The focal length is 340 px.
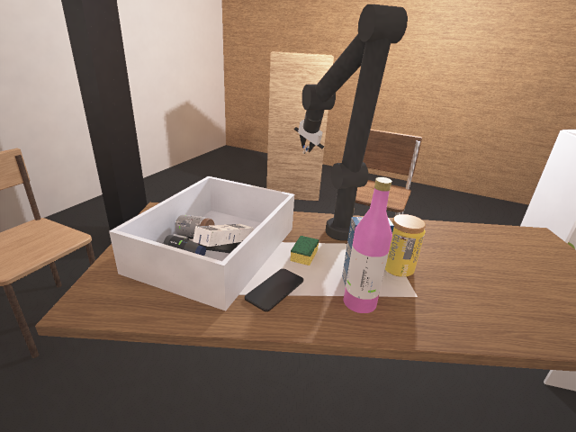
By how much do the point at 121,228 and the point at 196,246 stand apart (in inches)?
7.27

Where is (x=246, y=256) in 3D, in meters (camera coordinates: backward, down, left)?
(-0.783, 0.091, 0.095)

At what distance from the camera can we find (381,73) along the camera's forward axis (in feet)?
2.651

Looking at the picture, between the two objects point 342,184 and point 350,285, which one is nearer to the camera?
point 350,285

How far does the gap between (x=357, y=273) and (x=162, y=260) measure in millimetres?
424

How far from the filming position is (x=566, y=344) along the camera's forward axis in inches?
28.06

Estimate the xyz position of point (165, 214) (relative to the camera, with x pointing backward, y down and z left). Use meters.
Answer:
(-0.935, -0.004, 0.335)

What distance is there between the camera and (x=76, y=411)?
1.411 metres

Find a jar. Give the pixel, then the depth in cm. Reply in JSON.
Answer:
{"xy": [405, 245], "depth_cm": 83.8}

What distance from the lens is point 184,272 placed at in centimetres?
74.2

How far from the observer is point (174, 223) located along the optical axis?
981 mm

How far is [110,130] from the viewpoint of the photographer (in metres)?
2.047

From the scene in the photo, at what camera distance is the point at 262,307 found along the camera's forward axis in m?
0.748

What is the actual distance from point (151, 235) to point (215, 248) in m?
0.169

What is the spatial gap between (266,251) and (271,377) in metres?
0.961

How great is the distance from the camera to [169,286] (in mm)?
781

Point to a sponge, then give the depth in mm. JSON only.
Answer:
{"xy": [304, 250], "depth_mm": 907}

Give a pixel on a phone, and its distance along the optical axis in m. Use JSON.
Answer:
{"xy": [274, 290], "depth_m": 0.800}

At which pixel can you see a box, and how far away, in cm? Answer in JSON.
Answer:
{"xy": [220, 234], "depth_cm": 84.7}

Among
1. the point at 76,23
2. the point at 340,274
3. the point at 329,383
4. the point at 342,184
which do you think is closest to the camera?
the point at 340,274

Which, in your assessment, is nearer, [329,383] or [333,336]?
[333,336]
